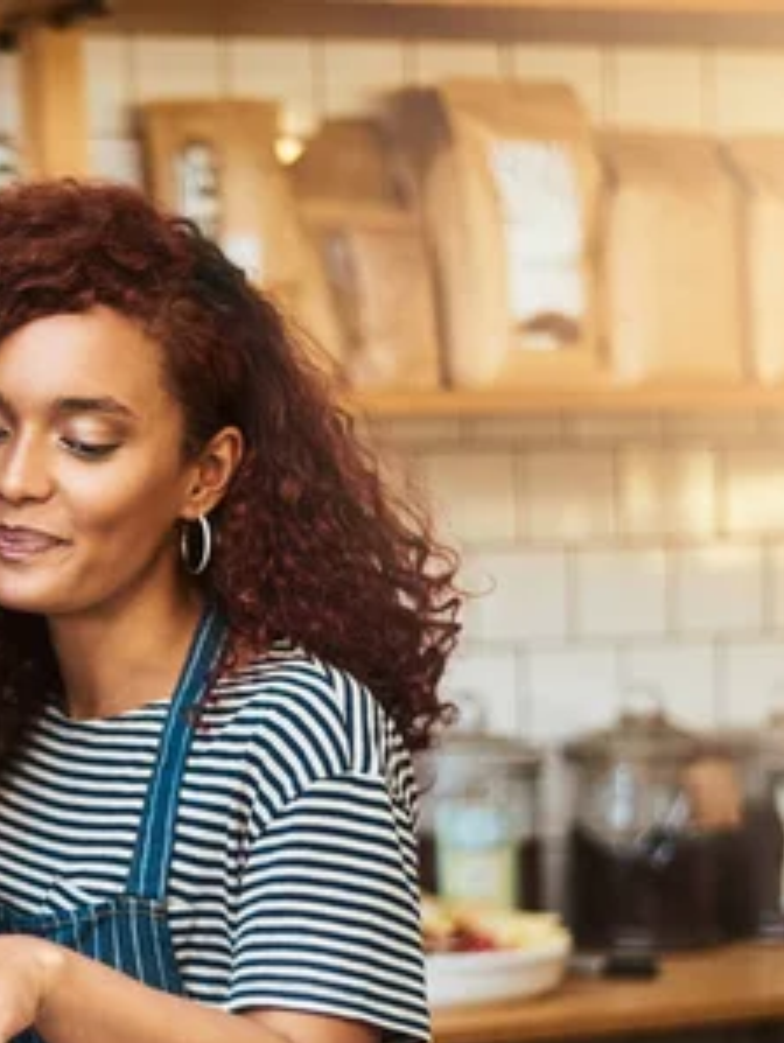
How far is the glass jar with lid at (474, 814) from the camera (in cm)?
365.4
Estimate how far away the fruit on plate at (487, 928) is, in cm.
338.7
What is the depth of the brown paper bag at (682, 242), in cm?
370.1
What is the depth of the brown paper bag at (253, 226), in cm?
350.4
